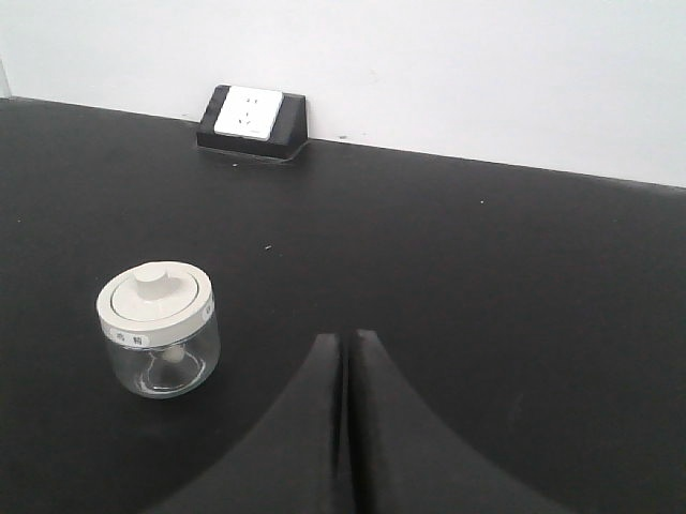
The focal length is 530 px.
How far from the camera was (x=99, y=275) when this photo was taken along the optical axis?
0.535 metres

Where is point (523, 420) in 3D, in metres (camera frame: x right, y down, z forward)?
(0.136, 0.135, 0.398)

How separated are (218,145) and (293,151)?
0.113 m

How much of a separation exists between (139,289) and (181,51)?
0.569 meters

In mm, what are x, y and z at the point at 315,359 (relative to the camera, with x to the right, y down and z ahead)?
(-5, 24, 105)

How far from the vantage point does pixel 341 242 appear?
59.2 centimetres

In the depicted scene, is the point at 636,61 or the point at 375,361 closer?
the point at 375,361

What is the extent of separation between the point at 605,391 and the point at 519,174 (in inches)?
15.19

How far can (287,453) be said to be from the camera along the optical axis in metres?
0.074

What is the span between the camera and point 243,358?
0.445 meters

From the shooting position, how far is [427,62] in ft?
2.377

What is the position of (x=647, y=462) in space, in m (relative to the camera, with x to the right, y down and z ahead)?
(0.215, 0.156, 0.372)

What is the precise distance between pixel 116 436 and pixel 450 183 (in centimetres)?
50.7

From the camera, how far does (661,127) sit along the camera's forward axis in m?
0.688

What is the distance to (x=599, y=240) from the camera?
1.989ft

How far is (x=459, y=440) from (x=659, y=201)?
72.3 cm

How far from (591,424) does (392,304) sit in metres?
0.192

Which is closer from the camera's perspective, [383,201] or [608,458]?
[608,458]

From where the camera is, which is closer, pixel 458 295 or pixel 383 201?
pixel 458 295

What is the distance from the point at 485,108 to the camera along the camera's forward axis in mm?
738

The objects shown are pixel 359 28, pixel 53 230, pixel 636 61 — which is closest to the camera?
pixel 53 230

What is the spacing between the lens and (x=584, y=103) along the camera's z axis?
0.698m

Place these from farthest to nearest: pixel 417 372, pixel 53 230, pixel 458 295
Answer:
pixel 53 230, pixel 458 295, pixel 417 372
